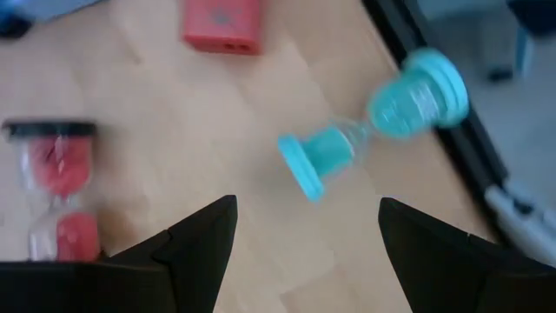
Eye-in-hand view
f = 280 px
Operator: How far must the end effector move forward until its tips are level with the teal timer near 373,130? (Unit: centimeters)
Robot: About 8.4 centimeters.
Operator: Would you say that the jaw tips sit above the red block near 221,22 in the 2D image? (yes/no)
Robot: No.
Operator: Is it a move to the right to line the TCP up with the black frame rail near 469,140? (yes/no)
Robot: Yes.
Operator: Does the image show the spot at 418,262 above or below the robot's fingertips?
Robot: Below.
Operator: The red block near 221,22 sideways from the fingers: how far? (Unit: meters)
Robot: Left 0.043 meters.
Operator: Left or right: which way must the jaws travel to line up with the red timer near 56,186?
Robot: Left.
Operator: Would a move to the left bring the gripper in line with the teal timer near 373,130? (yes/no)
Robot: No.
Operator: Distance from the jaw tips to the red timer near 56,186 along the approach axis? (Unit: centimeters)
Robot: About 5.6 centimeters.
